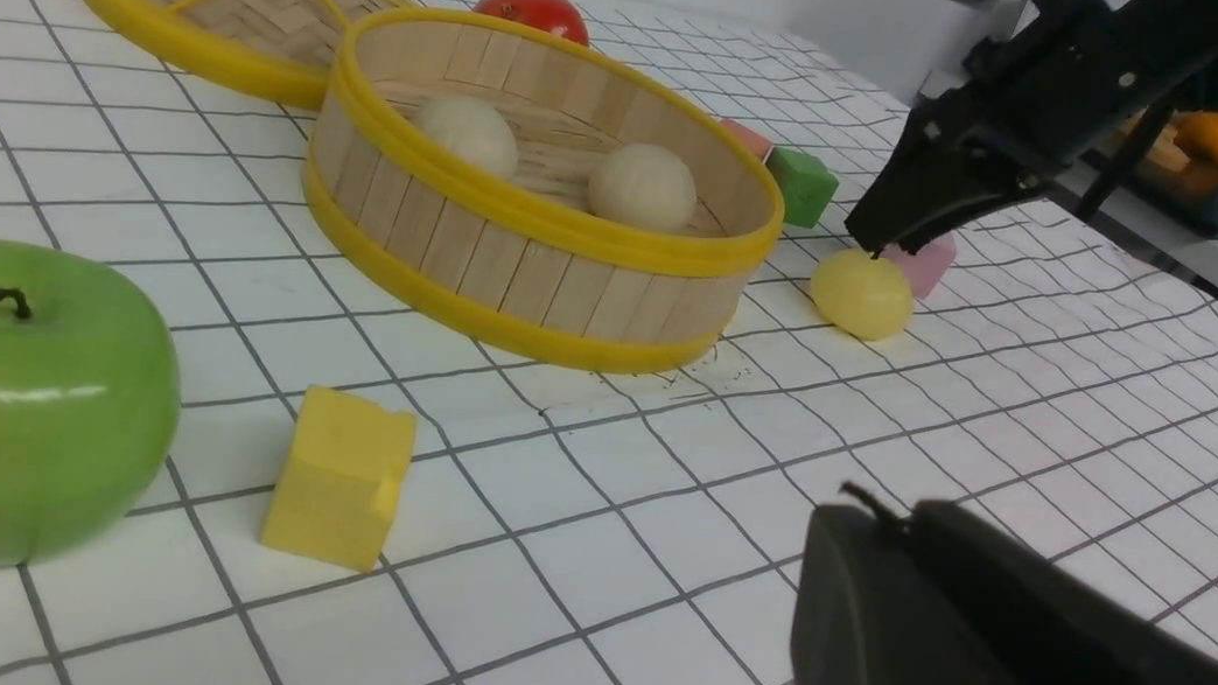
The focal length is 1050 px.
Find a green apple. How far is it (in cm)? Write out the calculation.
Pixel: (5, 364)
Endpoints: (4, 240), (4, 565)
Apparent size = 565 − 240 = 325 px
Real size ≈ 7.9 cm
Depth = focal length × real size ÷ apparent size = 1050 × 7.9 ÷ 325 = 25.5 cm
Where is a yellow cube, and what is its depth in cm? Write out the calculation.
Pixel: (331, 512)
Endpoints: (317, 558), (367, 400)
Apparent size = √((367 − 317)² + (558 − 400)²) = 166 px
Real size ≈ 4.8 cm
Depth = focal length × real size ÷ apparent size = 1050 × 4.8 ÷ 166 = 30.4 cm
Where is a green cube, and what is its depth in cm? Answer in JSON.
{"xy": [804, 177], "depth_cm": 63.4}
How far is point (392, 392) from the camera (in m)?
0.381
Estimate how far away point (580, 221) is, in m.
0.395
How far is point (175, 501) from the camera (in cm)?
30.6
